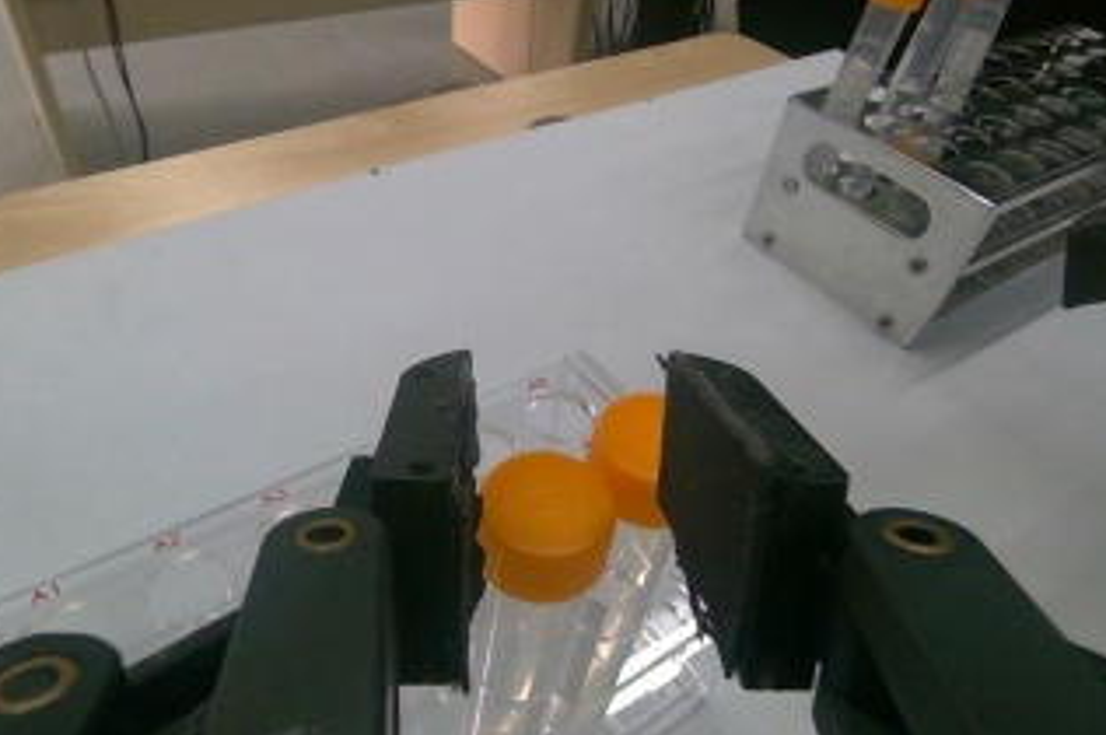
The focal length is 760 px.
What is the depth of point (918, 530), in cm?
7.1
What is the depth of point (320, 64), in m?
2.128
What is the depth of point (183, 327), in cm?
31.1
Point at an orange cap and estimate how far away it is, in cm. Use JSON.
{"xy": [547, 523], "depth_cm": 10.8}
